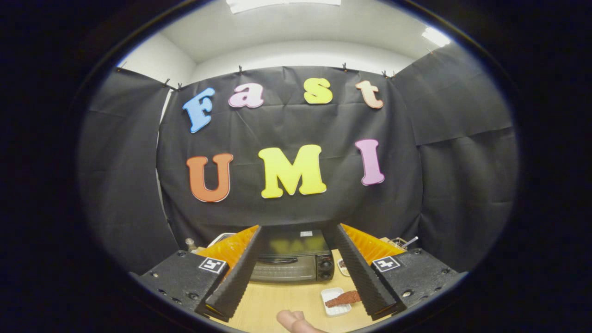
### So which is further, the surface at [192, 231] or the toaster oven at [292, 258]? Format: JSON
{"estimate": "surface at [192, 231]"}

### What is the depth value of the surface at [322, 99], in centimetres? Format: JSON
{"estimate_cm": 84.3}

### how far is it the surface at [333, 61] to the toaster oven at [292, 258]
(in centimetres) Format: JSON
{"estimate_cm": 155.3}

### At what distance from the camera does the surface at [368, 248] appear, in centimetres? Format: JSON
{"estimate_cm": 8.9}

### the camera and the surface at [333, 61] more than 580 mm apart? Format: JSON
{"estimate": true}

